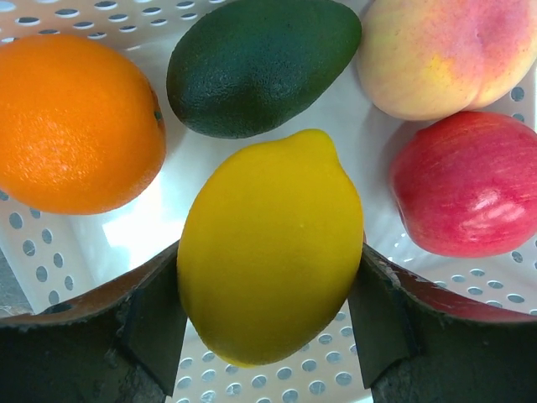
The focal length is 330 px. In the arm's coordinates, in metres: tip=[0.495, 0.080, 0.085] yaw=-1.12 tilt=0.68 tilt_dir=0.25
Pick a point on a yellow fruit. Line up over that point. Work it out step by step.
Yellow fruit: pixel (271, 243)
Spot straight below the gripper: (268, 243)
Error right in the picture ≈ -0.007 m
Error up in the picture ≈ 0.019 m
Picture right, in the arm's axes = (cos(yaw), sin(yaw)) = (cos(-1.12), sin(-1.12)) = (0.436, -0.900)
Picture up, in the arm's axes = (-sin(yaw), cos(yaw)) = (0.900, 0.436)
Move = error right · picture right + error up · picture up = -0.007 · (0.436, -0.900) + 0.019 · (0.900, 0.436) = (0.014, 0.015) m
Target = tip + move = (0.495, 0.080) + (0.014, 0.015) = (0.509, 0.095) m
Distance to move = √(0.014² + 0.015²) = 0.021 m
Lined up before moving (within 0.02 m)? 0.021 ≥ 0.02, so no
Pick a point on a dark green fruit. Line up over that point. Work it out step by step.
Dark green fruit: pixel (256, 60)
Spot straight below the gripper: (268, 243)
Error right in the picture ≈ -0.004 m
Error up in the picture ≈ 0.080 m
Picture right, in the arm's axes = (cos(yaw), sin(yaw)) = (cos(-1.12), sin(-1.12)) = (0.436, -0.900)
Picture up, in the arm's axes = (-sin(yaw), cos(yaw)) = (0.900, 0.436)
Move = error right · picture right + error up · picture up = -0.004 · (0.436, -0.900) + 0.080 · (0.900, 0.436) = (0.070, 0.038) m
Target = tip + move = (0.495, 0.080) + (0.070, 0.038) = (0.565, 0.118) m
Distance to move = √(0.070² + 0.038²) = 0.080 m
Lined up before moving (within 0.02 m)? 0.080 ≥ 0.02, so no
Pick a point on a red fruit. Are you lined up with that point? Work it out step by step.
Red fruit: pixel (463, 180)
Spot straight below the gripper: (268, 243)
Error right in the picture ≈ 0.091 m
Error up in the picture ≈ 0.028 m
Picture right, in the arm's axes = (cos(yaw), sin(yaw)) = (cos(-1.12), sin(-1.12)) = (0.436, -0.900)
Picture up, in the arm's axes = (-sin(yaw), cos(yaw)) = (0.900, 0.436)
Move = error right · picture right + error up · picture up = 0.091 · (0.436, -0.900) + 0.028 · (0.900, 0.436) = (0.065, -0.070) m
Target = tip + move = (0.495, 0.080) + (0.065, -0.070) = (0.560, 0.010) m
Distance to move = √(0.065² + (-0.070)²) = 0.096 m
Lined up (within 0.02 m)? 0.096 ≥ 0.02, so no
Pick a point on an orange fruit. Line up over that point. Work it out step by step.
Orange fruit: pixel (82, 142)
Spot straight below the gripper: (268, 243)
Error right in the picture ≈ -0.073 m
Error up in the picture ≈ 0.047 m
Picture right, in the arm's axes = (cos(yaw), sin(yaw)) = (cos(-1.12), sin(-1.12)) = (0.436, -0.900)
Picture up, in the arm's axes = (-sin(yaw), cos(yaw)) = (0.900, 0.436)
Move = error right · picture right + error up · picture up = -0.073 · (0.436, -0.900) + 0.047 · (0.900, 0.436) = (0.010, 0.086) m
Target = tip + move = (0.495, 0.080) + (0.010, 0.086) = (0.505, 0.166) m
Distance to move = √(0.010² + 0.086²) = 0.087 m
Lined up before moving (within 0.02 m)? 0.087 ≥ 0.02, so no
